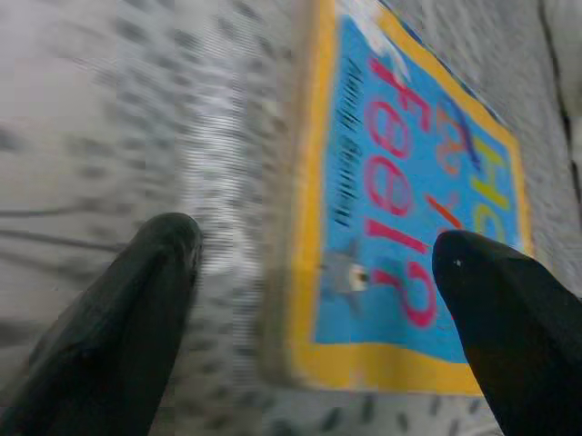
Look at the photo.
Who's farther from the camera here, the point at x=379, y=380 or the point at x=491, y=80? Reply in plain English.
The point at x=491, y=80, it's more distant.
The point at x=510, y=404 or the point at x=182, y=53: which one is farther away from the camera? Reply in plain English.
the point at x=182, y=53
Let me know how far beyond the point at x=213, y=170 the point at x=477, y=203 sits along the viewing direction. Reply in plain English.
About 0.081 m.
